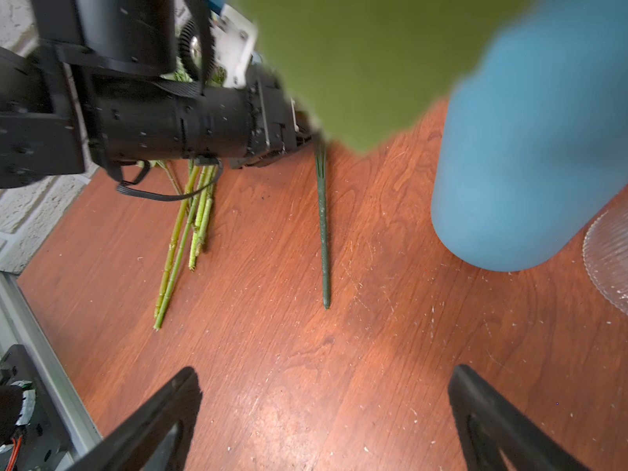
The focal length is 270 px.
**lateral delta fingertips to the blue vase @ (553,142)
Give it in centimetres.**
8.5 cm to the right to line up with the blue vase @ (553,142).

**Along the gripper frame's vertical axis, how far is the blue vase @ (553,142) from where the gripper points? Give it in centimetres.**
The up/down move of the end effector in its own frame that lines it up with the blue vase @ (553,142) is 7.1 cm up.

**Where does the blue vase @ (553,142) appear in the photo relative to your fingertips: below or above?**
The blue vase @ (553,142) appears above the fingertips in the photo.

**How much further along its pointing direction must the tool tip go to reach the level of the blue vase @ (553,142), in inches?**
About 1.4 in.

